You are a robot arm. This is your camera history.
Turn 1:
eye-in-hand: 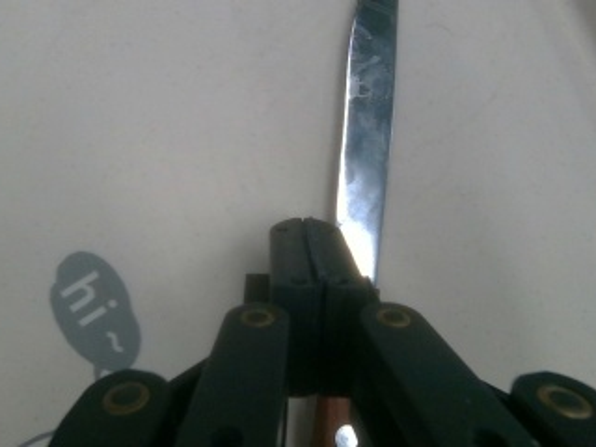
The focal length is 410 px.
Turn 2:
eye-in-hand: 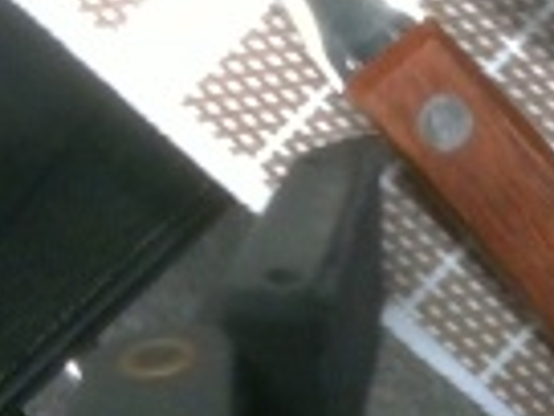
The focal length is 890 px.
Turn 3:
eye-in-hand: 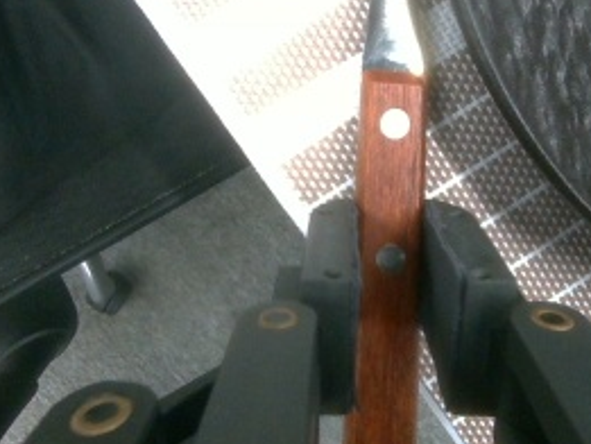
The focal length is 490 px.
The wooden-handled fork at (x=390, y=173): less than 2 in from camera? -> no
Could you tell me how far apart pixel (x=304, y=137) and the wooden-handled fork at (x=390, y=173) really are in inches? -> Roughly 1.1 in in a straight line.
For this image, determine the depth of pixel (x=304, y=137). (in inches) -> It's 4.3 in away.
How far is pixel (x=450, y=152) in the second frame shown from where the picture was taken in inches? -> Pixel (x=450, y=152) in the second frame shown sits about 3.8 in away.
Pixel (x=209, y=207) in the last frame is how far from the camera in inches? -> Estimated at 26.6 in.
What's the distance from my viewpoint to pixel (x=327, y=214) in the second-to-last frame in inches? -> It's 3.1 in away.
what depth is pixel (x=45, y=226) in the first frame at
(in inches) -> It's 3.8 in away.
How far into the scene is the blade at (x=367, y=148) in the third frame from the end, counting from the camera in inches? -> The camera is 4.7 in from the blade at (x=367, y=148) in the third frame from the end.
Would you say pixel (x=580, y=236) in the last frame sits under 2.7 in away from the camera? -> no
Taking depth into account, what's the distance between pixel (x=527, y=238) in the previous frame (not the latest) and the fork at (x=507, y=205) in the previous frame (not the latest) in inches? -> Just about 0.2 in.
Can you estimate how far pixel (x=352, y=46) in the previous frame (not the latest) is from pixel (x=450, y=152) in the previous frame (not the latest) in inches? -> They're about 0.7 in apart.
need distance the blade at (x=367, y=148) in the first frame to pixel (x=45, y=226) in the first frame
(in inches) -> Somewhere around 3.5 in.
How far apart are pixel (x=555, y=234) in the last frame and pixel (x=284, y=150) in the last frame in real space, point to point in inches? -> That's roughly 2.6 in.
